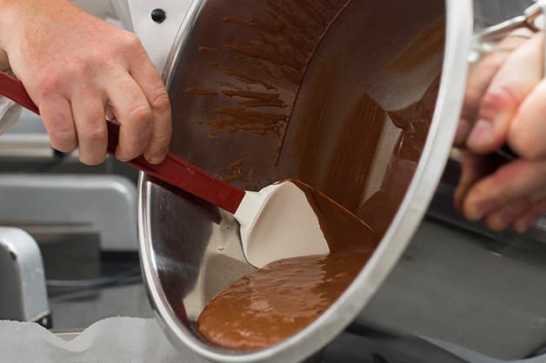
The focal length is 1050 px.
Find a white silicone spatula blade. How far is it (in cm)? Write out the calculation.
Pixel: (279, 225)
Endpoints: (236, 211), (327, 242)
Size in pixels = √((327 − 236)² + (242 − 211)²) = 96 px
True size ≈ 7.5 cm
Depth = focal length × true size ÷ size in pixels = 1050 × 7.5 ÷ 96 = 82.0 cm
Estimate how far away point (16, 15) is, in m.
0.773
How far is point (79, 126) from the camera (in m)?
0.726
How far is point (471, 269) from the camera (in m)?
0.599
